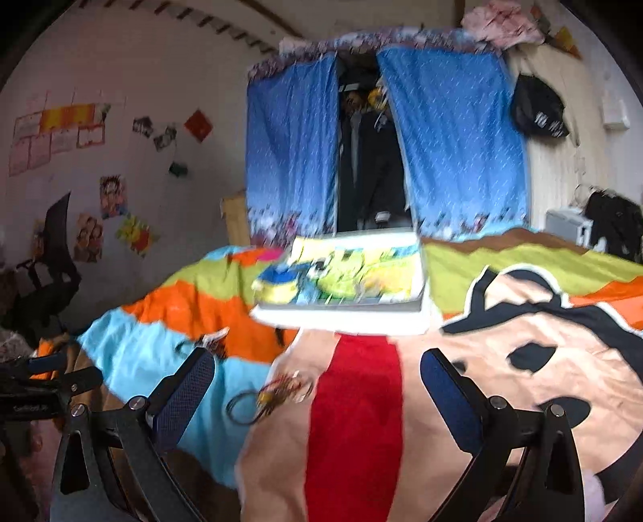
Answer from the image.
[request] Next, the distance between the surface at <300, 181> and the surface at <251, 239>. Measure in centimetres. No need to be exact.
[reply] Somewhere around 50 centimetres.
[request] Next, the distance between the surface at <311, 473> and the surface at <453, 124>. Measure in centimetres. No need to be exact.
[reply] Somewhere around 139 centimetres.
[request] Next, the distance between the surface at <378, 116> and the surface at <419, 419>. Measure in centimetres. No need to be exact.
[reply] Somewhere around 140 centimetres.
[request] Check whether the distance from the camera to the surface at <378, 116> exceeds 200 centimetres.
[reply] nope
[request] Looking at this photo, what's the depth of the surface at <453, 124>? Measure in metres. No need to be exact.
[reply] Around 0.91 metres.
